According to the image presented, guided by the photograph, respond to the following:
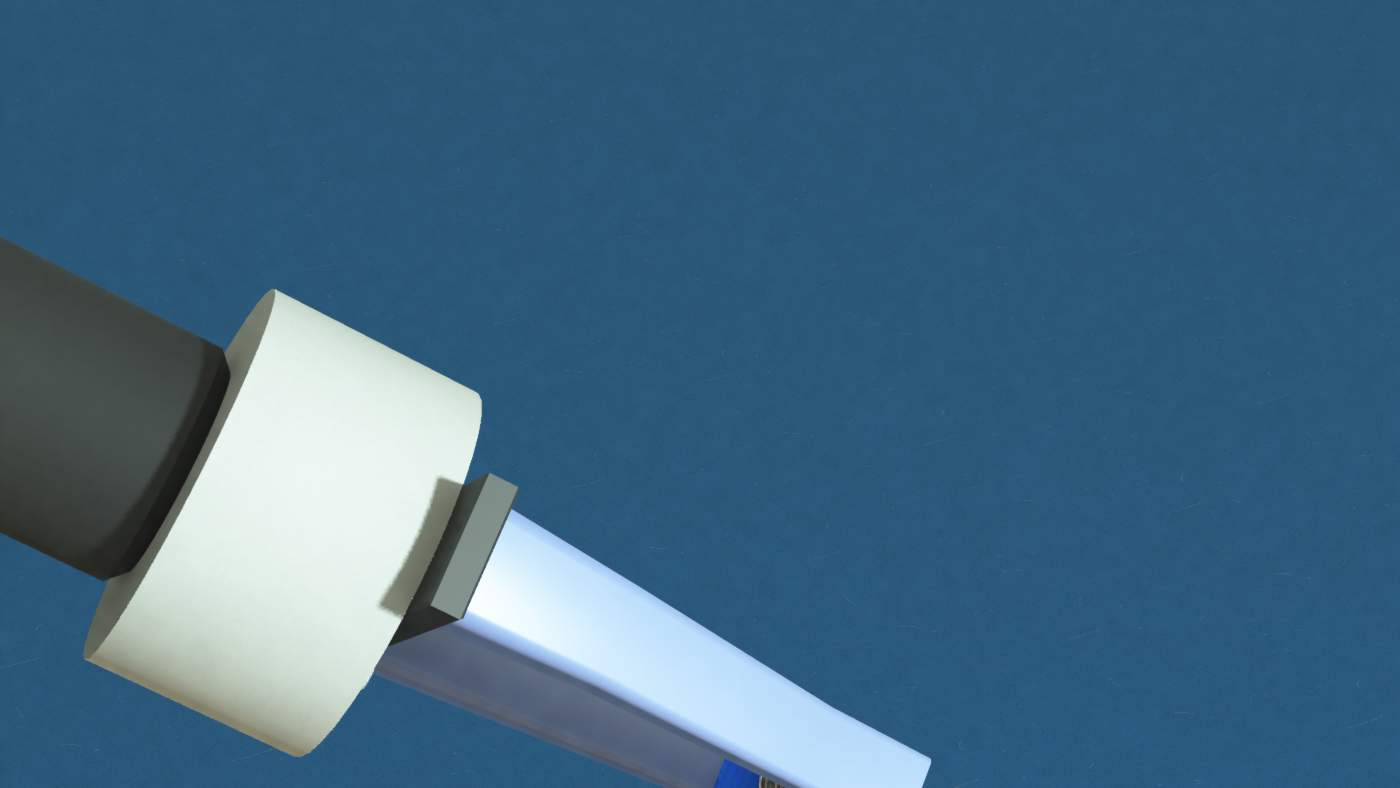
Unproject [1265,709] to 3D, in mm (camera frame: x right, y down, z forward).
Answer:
(480, 268, 2254)

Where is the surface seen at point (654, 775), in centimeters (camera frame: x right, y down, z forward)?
(-0.8, 6.8, 47.3)

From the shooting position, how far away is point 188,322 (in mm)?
2867

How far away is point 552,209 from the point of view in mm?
3141

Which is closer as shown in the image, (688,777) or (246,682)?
(246,682)

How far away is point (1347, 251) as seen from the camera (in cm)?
306.8

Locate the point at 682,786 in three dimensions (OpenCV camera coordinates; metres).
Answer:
(-0.003, 0.070, 0.474)

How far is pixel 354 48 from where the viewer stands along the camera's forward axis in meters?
3.598

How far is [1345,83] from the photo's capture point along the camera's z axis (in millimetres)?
3534

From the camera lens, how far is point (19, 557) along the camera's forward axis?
2.441m

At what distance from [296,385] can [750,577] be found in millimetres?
2028

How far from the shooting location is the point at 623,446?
8.660 feet

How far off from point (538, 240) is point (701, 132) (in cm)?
37.9

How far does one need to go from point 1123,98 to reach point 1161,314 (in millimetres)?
637

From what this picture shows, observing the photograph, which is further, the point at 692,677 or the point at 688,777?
the point at 688,777

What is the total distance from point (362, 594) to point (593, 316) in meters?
2.490

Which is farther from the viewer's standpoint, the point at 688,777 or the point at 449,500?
the point at 688,777

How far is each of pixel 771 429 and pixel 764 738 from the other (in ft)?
7.366

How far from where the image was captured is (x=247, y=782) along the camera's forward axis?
7.034 ft

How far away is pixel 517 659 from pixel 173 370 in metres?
0.070

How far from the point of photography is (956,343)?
2.848 meters
